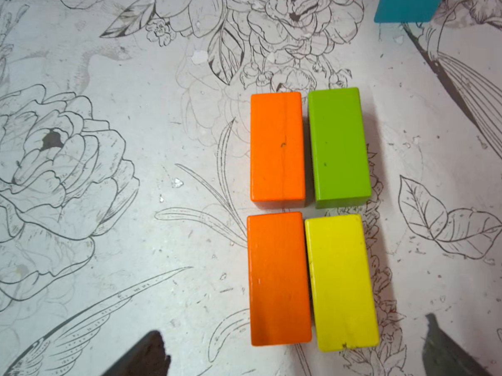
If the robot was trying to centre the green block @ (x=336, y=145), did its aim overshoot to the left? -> yes
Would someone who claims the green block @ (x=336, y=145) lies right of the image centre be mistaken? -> no
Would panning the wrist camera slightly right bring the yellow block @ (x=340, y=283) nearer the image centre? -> yes
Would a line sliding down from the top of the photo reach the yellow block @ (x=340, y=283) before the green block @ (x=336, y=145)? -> no
